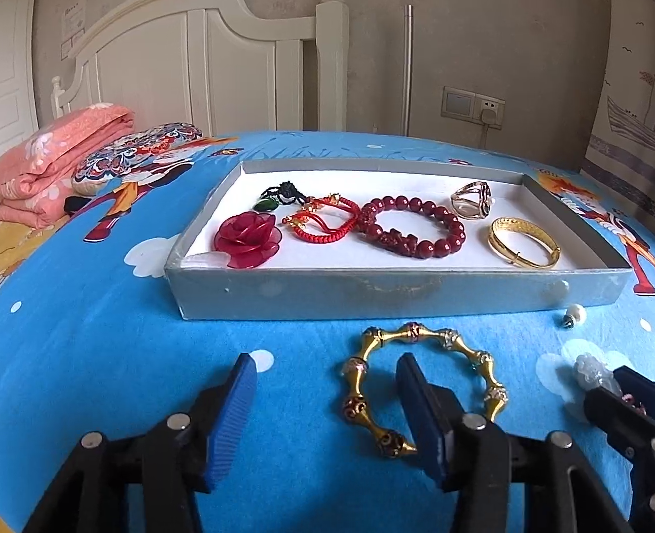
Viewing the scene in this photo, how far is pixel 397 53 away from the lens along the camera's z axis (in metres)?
0.690

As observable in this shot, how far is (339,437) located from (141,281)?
0.157 m

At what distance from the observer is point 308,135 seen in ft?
1.544

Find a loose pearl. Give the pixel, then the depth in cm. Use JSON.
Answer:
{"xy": [579, 312], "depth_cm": 13.9}

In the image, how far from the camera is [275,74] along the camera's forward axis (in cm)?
77.1

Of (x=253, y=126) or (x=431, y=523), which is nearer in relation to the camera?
(x=431, y=523)

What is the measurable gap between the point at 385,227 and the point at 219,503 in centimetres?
20.0

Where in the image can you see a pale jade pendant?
(591, 372)

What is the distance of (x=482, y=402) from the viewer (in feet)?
0.370

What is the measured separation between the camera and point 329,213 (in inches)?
9.40

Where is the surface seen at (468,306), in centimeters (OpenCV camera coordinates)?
(7.3, 2.0, 15.0)

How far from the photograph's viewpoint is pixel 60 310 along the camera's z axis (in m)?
0.152

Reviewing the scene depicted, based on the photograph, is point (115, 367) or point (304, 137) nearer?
point (115, 367)

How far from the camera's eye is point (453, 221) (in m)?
0.218

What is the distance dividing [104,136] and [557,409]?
129.2 centimetres

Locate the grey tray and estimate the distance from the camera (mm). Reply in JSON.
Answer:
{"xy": [378, 295], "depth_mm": 142}

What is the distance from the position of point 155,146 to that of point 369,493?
0.740 metres

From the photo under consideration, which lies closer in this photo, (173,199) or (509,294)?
(509,294)

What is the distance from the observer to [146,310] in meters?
0.157

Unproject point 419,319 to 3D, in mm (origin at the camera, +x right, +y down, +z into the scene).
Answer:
(47, 27, 153)

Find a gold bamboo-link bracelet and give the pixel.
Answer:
[449, 342]
